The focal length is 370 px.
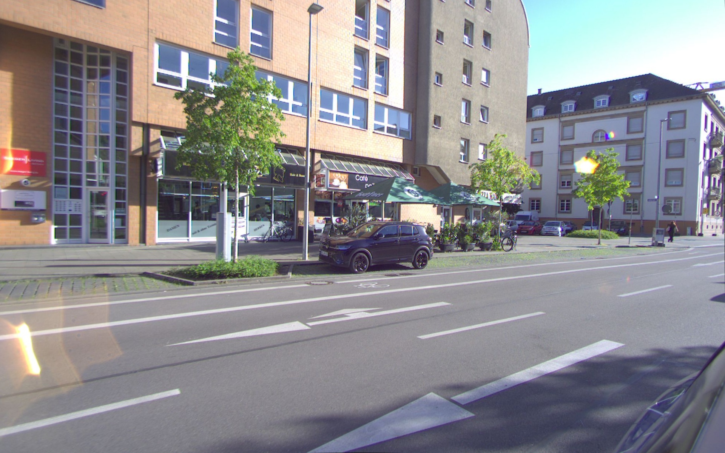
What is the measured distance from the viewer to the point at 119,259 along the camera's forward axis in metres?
11.6

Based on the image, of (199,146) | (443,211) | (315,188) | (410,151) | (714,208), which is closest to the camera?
(199,146)

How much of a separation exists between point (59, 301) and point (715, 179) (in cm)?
6370

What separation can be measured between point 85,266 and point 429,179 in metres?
20.9

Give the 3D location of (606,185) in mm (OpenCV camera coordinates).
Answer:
(17330, -2479, 26049)

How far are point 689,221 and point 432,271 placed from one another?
45.5 meters

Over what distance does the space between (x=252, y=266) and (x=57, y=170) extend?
1129 cm

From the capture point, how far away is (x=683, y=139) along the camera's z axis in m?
42.4

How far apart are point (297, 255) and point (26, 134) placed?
1049 centimetres

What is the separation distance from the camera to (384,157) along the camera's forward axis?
22.7 metres

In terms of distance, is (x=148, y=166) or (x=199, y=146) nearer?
(x=199, y=146)

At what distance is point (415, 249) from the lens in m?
12.8

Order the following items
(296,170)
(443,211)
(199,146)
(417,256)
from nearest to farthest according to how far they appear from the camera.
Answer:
(199,146), (417,256), (296,170), (443,211)

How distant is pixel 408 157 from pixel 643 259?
13238mm

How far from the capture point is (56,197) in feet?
46.6

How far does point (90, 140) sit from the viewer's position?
16.1m

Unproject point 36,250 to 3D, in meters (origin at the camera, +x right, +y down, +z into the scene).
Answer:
(-10.72, 0.92, 12.51)

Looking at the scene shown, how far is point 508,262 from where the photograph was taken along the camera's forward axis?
15.2 meters

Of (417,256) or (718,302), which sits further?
(417,256)

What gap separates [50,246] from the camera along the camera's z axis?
13.4 metres

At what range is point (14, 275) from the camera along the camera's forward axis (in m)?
8.80

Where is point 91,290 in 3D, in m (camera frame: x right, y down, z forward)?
(-5.80, 1.43, 8.16)

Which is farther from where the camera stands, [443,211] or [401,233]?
[443,211]
